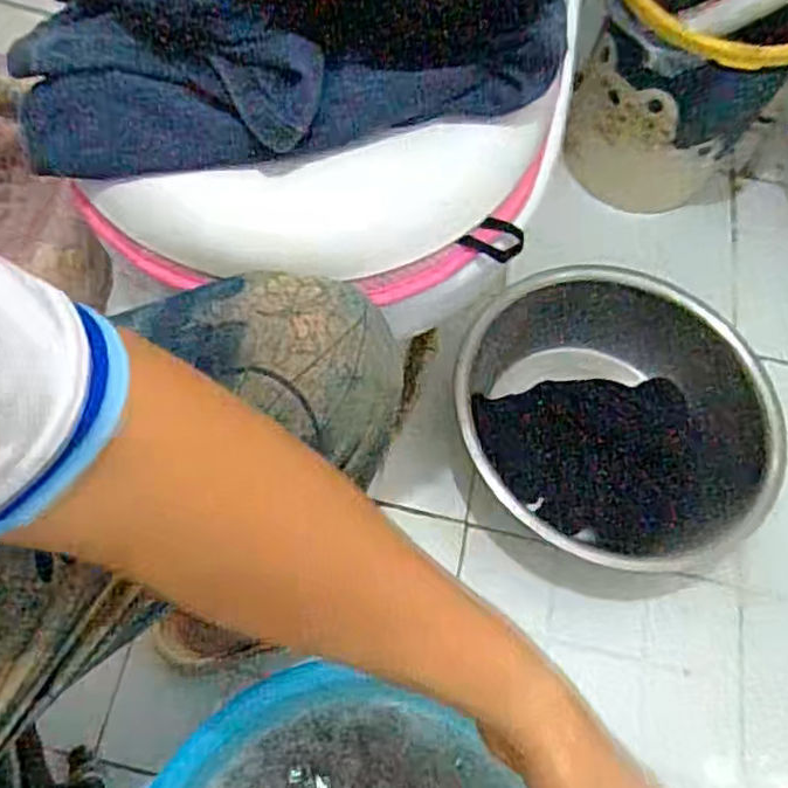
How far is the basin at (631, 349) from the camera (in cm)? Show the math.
Edge pixels: (455, 413), (783, 415)
True size ≈ 35.7 cm
Size in pixels = √((783 - 455)² + (415 - 413)²) = 328 px
Focal length ≈ 740 px
Depth = focal length · true size / size in pixels = 740 · 35.7 / 328 = 80.5 cm
